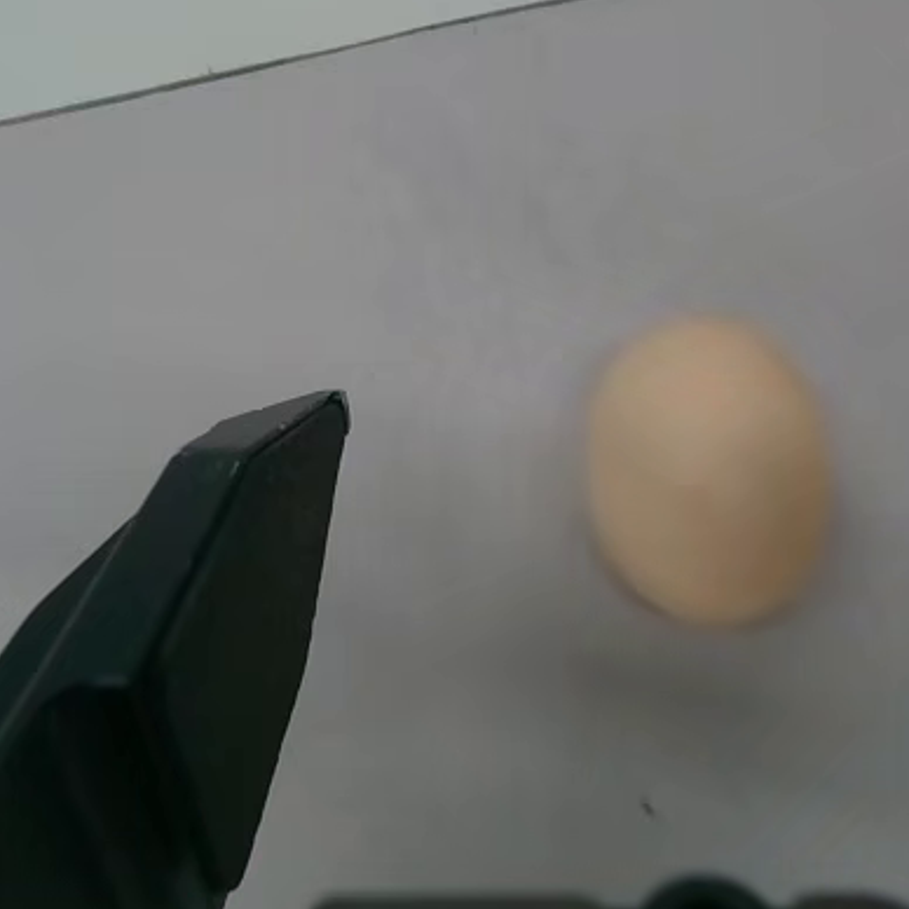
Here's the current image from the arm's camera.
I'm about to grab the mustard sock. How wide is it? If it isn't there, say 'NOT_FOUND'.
NOT_FOUND
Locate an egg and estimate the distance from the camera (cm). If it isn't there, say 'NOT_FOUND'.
(708, 472), 14.1 centimetres
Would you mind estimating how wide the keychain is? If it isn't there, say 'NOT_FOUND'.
NOT_FOUND
